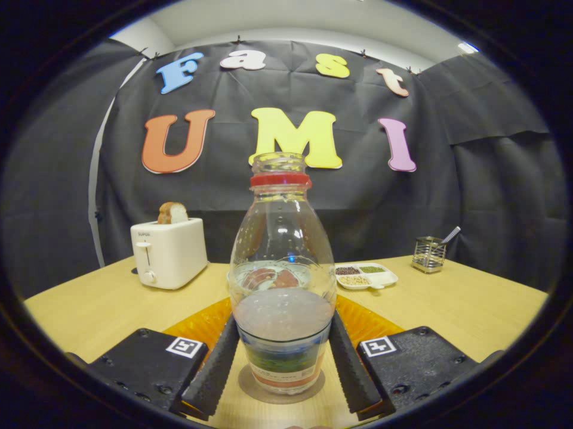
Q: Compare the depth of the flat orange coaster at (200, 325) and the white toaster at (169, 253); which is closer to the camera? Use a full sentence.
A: Of the flat orange coaster at (200, 325) and the white toaster at (169, 253), nearest the camera position is the flat orange coaster.
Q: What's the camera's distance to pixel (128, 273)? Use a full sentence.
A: From the lens, pixel (128, 273) is about 41.1 cm away.
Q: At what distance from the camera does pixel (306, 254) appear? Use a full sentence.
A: The estimated depth of pixel (306, 254) from the camera is 8.7 cm.
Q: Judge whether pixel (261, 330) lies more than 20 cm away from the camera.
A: No
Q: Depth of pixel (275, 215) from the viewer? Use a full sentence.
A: The depth of pixel (275, 215) is 9.1 cm.
